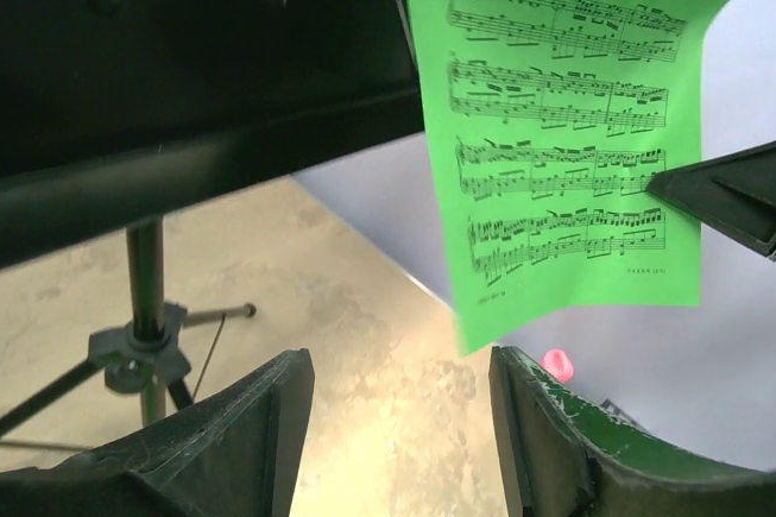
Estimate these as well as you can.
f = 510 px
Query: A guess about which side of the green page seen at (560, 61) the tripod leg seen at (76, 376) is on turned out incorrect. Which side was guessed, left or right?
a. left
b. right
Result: b
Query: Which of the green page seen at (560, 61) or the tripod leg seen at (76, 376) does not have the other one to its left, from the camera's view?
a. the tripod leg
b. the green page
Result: a
